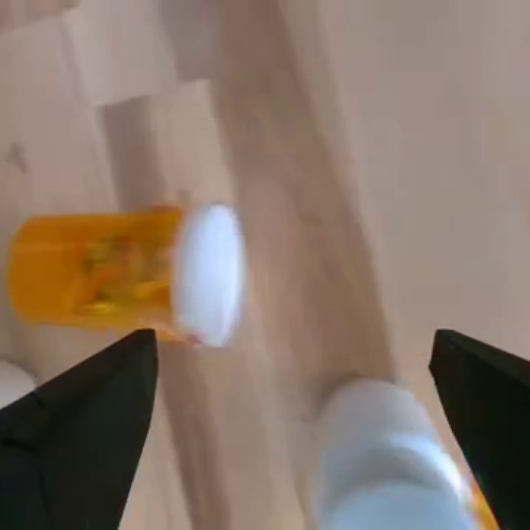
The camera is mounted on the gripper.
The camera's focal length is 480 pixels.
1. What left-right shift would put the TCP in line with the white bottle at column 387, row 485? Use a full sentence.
Centering the tool tip on the white bottle at column 387, row 485 calls for a sideways translation of 0.019 metres to the right.
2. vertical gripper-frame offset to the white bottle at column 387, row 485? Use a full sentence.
The gripper-frame vertical offset from the gripper line to the white bottle at column 387, row 485 comes out to 0.027 metres down.
